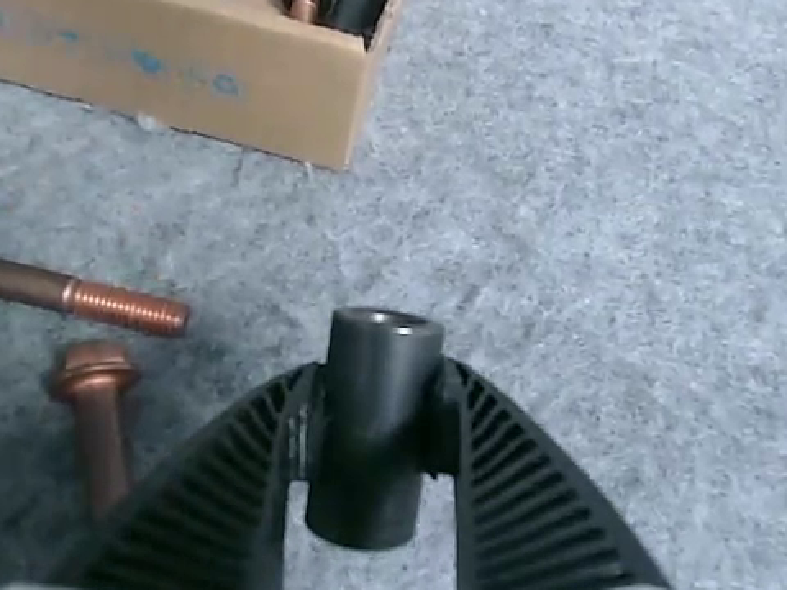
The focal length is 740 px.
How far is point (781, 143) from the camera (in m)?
0.280
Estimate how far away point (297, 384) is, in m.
0.123
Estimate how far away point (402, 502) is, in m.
0.123
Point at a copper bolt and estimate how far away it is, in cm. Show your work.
Pixel: (95, 372)
Edge pixels: (86, 483), (96, 341)
Apparent span = √((96 − 86)² + (483 − 341)²) = 142 px
Real span ≈ 3.2 cm
Distance from the camera = focal length × real span / apparent span = 740 × 3.2 / 142 = 16.7 cm
